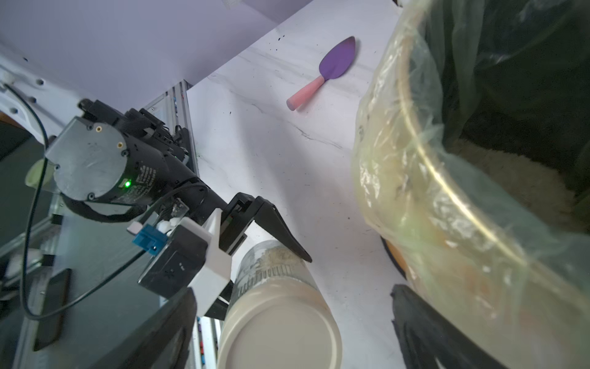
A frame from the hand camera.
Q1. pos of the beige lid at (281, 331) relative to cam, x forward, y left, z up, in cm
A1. 12.7, 0.6, -8.6

